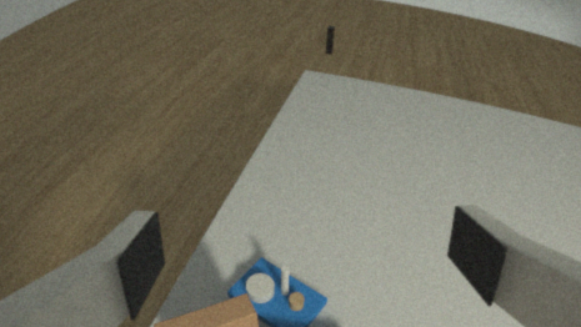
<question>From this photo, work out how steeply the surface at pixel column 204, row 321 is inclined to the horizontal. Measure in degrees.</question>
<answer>0</answer>
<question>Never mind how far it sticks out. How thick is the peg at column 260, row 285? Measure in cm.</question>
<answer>3</answer>
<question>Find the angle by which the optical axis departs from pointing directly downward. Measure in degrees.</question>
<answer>48</answer>
